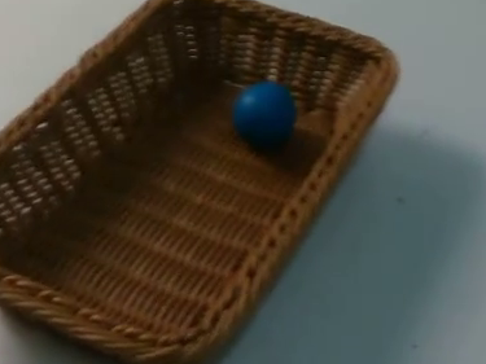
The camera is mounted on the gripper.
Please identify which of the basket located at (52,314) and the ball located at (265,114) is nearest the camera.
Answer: the basket
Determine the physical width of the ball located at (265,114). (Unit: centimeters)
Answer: 4.2 centimeters
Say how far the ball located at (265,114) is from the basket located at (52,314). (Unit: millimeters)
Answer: 219 millimeters
